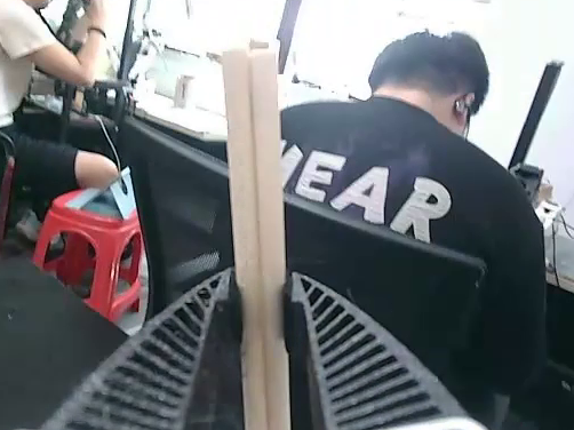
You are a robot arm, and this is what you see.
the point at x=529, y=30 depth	161 centimetres
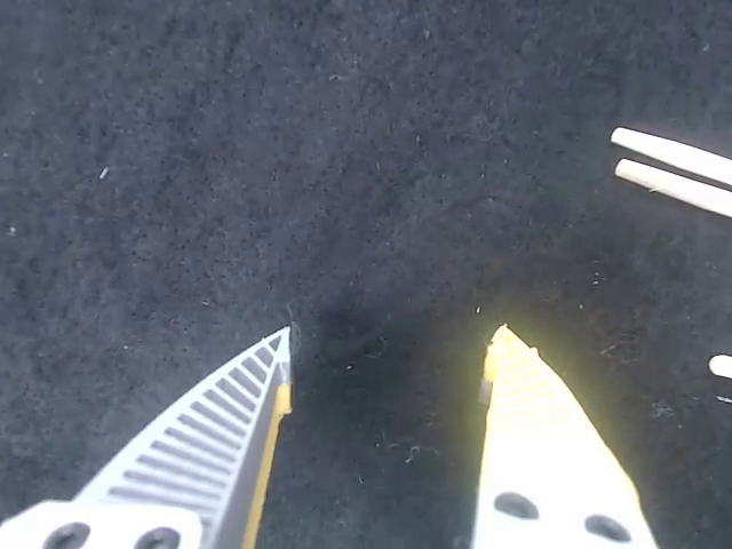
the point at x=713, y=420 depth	14 centimetres
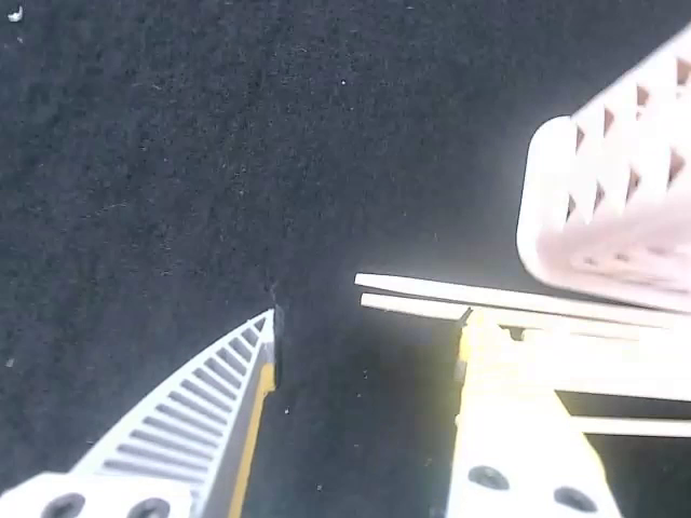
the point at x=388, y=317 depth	19 centimetres
